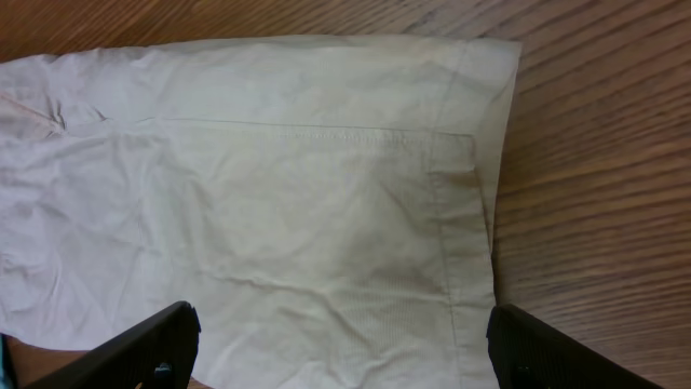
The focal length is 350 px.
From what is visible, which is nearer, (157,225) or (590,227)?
(590,227)

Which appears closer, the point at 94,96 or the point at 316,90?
the point at 316,90

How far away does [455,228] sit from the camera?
24.0cm

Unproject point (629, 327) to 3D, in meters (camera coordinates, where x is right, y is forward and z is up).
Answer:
(0.183, 0.220, -0.086)

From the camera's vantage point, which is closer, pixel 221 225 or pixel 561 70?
pixel 561 70

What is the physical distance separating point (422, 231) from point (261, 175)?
129mm

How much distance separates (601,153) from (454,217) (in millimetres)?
93

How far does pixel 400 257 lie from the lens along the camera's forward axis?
0.256 m

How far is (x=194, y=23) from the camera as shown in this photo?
26.4 centimetres

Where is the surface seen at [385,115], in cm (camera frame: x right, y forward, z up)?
(2.9, 23.6, 5.3)

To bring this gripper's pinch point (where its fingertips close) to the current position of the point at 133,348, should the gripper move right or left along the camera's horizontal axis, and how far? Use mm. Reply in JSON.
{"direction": "left", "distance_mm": 40}

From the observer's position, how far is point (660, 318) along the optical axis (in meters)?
0.214

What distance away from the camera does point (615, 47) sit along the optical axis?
0.191m

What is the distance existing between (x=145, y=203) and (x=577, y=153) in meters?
0.339

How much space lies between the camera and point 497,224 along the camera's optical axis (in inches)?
9.10

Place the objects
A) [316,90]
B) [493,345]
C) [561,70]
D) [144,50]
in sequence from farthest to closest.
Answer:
[144,50], [316,90], [561,70], [493,345]

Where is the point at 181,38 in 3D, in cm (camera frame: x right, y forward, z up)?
(-12.5, 27.0, 12.0)

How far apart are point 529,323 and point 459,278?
0.581 feet

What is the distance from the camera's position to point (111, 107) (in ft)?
0.988

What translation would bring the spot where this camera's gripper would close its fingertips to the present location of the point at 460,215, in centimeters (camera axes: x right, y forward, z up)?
(8.0, 14.2, 2.0)

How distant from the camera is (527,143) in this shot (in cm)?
21.5

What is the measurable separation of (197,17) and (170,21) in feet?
0.084

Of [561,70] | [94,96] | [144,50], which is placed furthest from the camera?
[94,96]

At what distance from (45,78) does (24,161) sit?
0.095m

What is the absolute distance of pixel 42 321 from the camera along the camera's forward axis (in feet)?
1.311

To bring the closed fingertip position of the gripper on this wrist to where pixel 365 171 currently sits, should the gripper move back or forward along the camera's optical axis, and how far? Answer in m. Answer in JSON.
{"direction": "forward", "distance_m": 0.154}

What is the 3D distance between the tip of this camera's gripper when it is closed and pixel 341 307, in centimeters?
19.4
